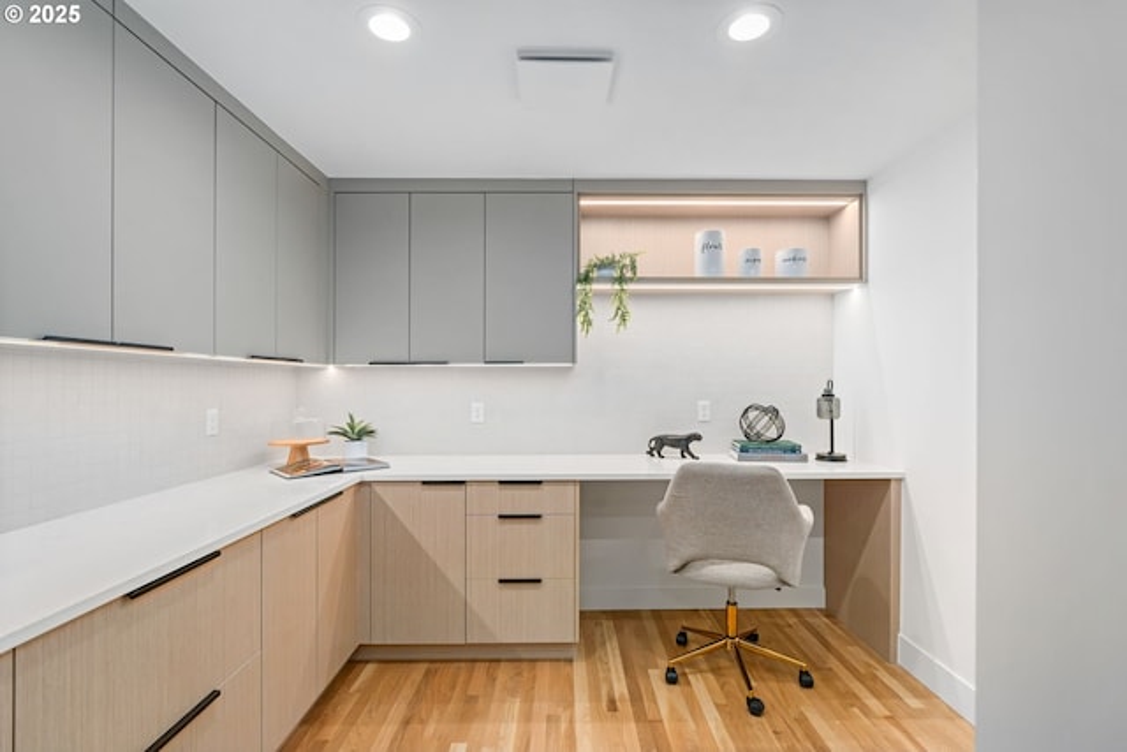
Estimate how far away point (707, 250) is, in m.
2.812
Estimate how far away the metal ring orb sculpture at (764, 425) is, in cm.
296.9
